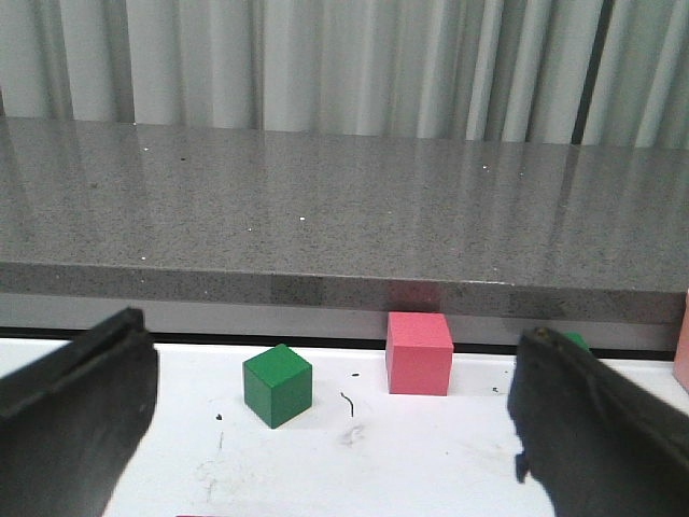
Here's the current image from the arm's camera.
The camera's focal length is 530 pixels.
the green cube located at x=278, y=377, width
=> About 74 mm across.
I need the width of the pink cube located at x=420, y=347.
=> 64 mm or so.
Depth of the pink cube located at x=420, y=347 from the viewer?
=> I'd estimate 511 mm.
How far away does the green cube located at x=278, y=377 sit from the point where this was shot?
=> The camera is 479 mm from the green cube located at x=278, y=377.
